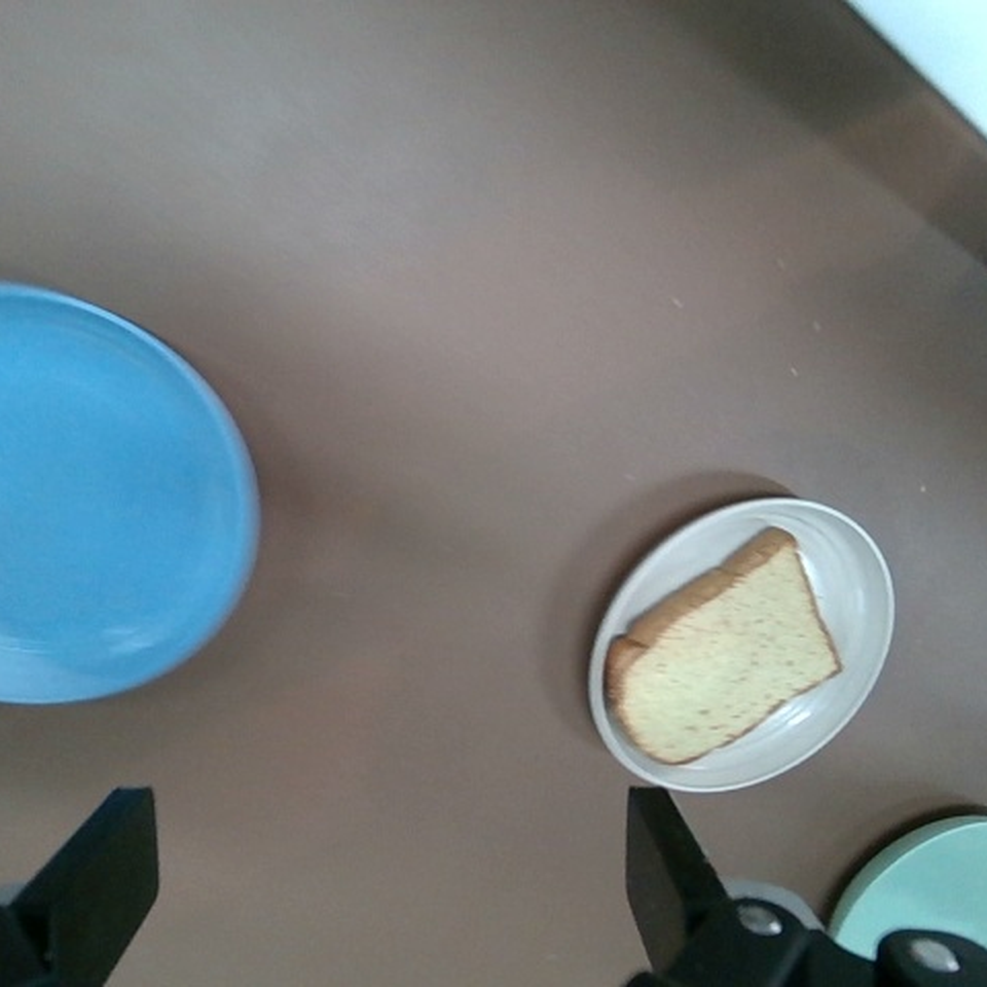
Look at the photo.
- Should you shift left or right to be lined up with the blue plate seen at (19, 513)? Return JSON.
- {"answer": "left"}
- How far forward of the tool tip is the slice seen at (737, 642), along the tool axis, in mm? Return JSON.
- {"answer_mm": 313}
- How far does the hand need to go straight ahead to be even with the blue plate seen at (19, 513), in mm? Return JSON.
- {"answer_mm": 218}
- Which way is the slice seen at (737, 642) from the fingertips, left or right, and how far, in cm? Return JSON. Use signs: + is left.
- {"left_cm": -18.7}
